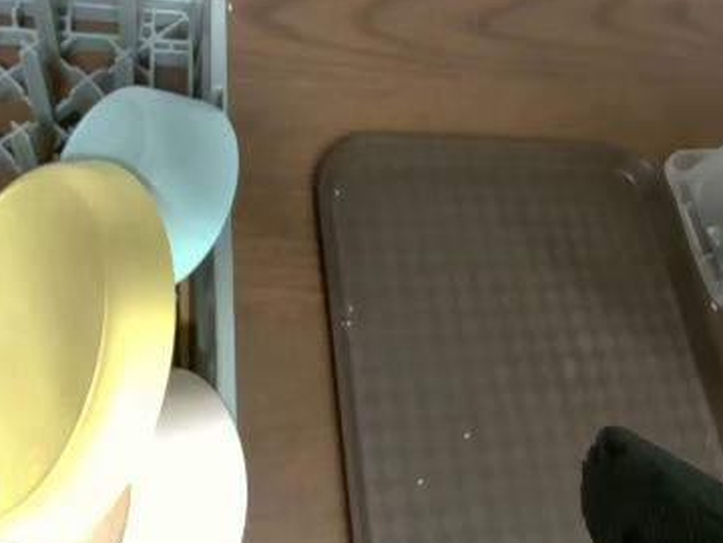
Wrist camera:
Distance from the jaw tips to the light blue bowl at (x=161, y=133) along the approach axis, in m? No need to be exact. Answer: Around 0.25 meters forward.
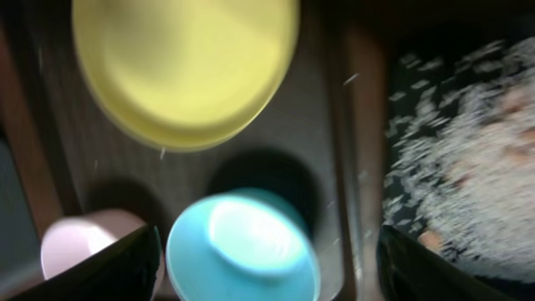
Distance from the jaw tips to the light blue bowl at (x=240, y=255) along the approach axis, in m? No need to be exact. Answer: Around 0.11 meters forward.
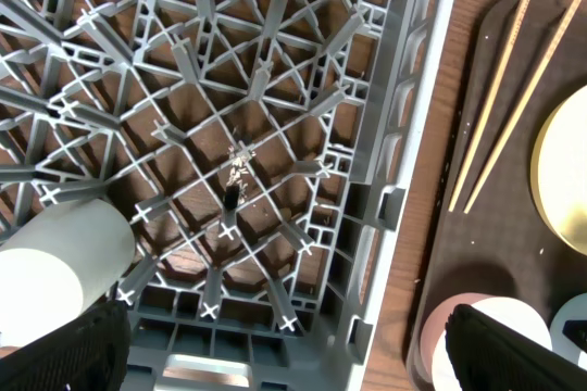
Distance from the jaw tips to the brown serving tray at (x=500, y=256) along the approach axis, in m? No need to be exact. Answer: Around 0.23 meters forward.
